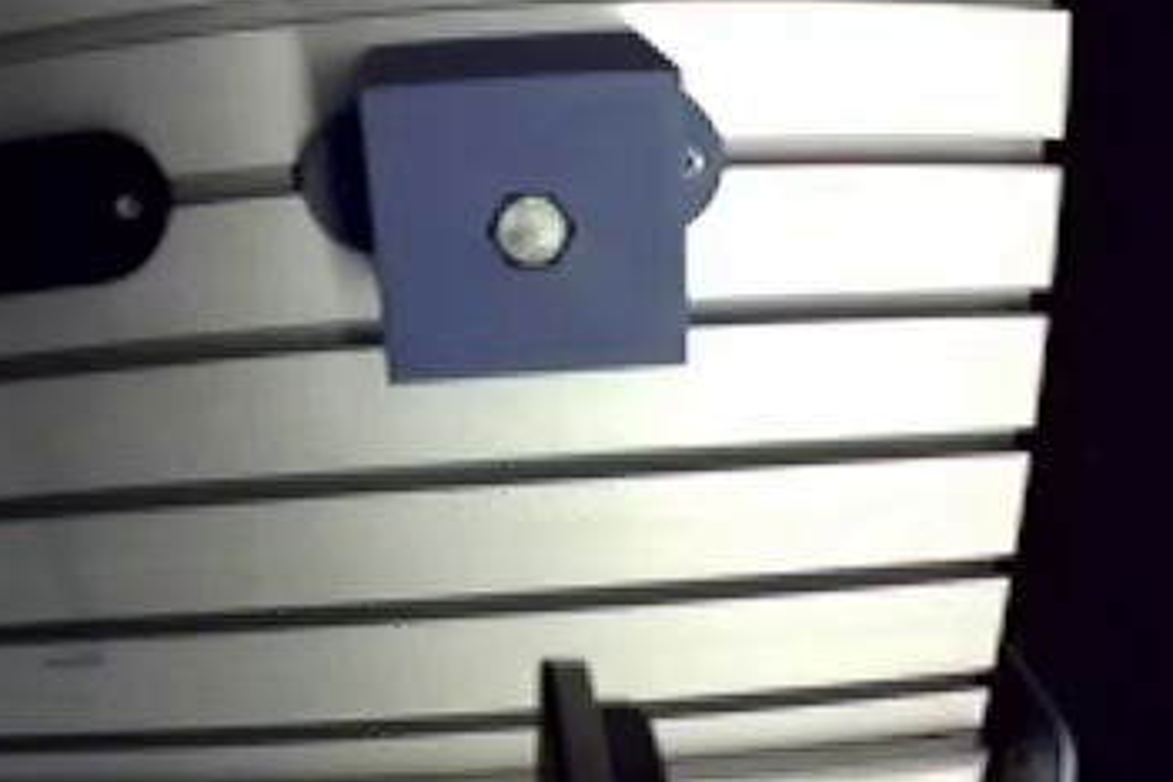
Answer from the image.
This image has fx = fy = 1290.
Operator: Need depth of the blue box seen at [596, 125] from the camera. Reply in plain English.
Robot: 0.281 meters or so.
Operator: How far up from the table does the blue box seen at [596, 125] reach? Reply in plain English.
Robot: Its top is 0.071 meters up.
